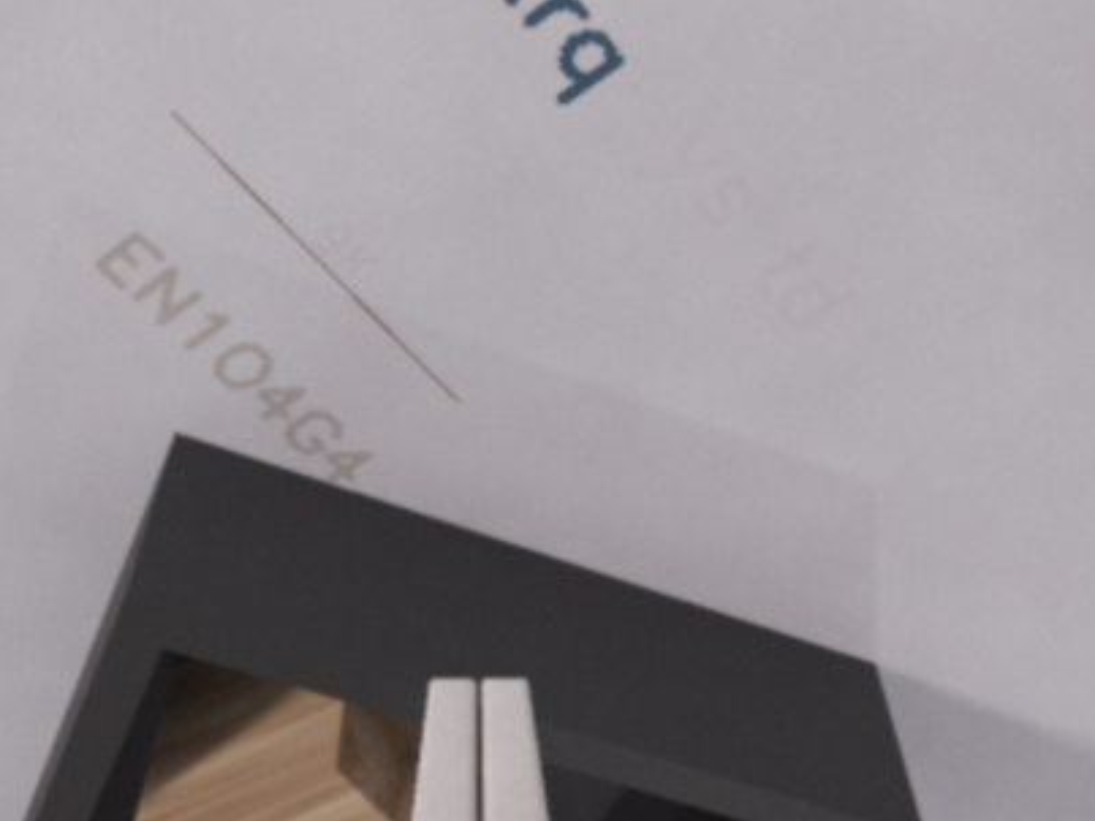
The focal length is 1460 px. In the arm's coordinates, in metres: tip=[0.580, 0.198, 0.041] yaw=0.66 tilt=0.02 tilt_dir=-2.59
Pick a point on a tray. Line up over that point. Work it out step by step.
Tray: at (379, 642)
Where the gripper would land: (486, 293)
Offset right in the image ≈ -0.014 m
Offset up in the image ≈ -0.040 m
Image right, in the arm's axes = (cos(yaw), sin(yaw)) = (cos(0.66), sin(0.66)) = (0.790, 0.613)
Image up, in the arm's axes = (-sin(yaw), cos(yaw)) = (-0.613, 0.790)
Move = offset right × image right + offset up × image up = -0.014 × (0.790, 0.613) + (-0.040) × (-0.613, 0.790) = (0.013, -0.040) m
New position = tip + move = (0.580, 0.198) + (0.013, -0.040) = (0.593, 0.158) m
Distance to move = √(0.013² + (-0.040)²) = 0.042 m
Lined up to begin with (within 0.02 m)? 0.042 ≥ 0.02, so no
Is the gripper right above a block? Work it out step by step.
Block: at (281, 816)
Where the gripper would land: (486, 293)
Offset right in the image ≈ -0.030 m
Offset up in the image ≈ -0.064 m
Image right, in the arm's axes = (cos(yaw), sin(yaw)) = (cos(0.66), sin(0.66)) = (0.790, 0.613)
Image up, in the arm's axes = (-sin(yaw), cos(yaw)) = (-0.613, 0.790)
Move = offset right × image right + offset up × image up = -0.030 × (0.790, 0.613) + (-0.064) × (-0.613, 0.790) = (0.016, -0.069) m
New position = tip + move = (0.580, 0.198) + (0.016, -0.069) = (0.596, 0.129) m
Distance to move = √(0.016² + (-0.069)²) = 0.071 m
Lined up (within 0.02 m)? 0.071 ≥ 0.02, so no
